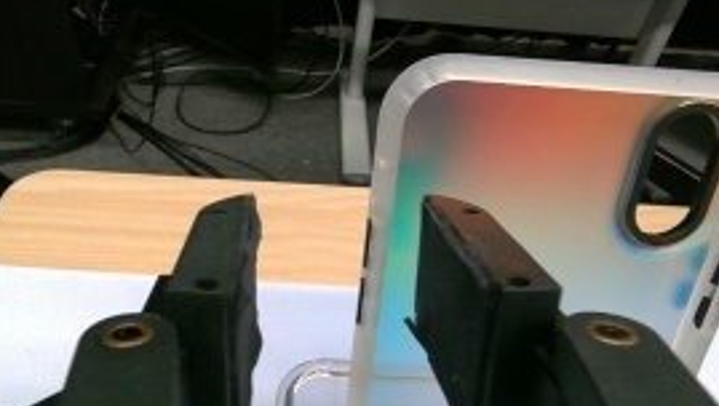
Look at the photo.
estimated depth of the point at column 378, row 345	13 cm
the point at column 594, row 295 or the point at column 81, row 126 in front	The point at column 594, row 295
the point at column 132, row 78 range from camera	159 cm
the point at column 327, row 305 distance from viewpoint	24 cm
